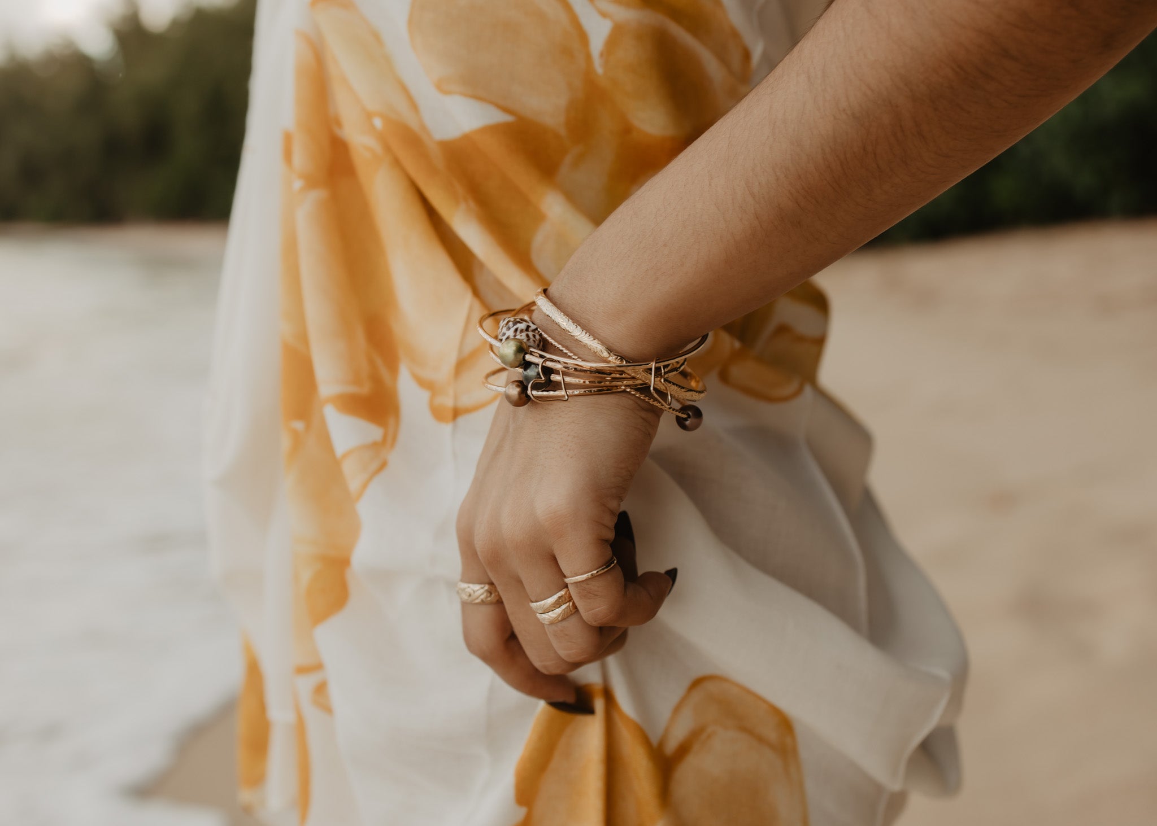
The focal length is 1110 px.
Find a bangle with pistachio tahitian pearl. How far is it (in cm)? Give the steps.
Position in the image: (582, 371)
Opposite edges: (478, 330), (703, 394)
Size in pixels = sqrt((703 - 478)**2 + (394 - 330)**2) = 234 px
Real size ~ 6.8 cm
Depth = focal length * real size / size in pixels = 1110 * 6.8 / 234 = 32.3 cm
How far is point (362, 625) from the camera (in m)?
0.401
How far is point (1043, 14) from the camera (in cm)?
25.2
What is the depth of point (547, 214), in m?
0.369
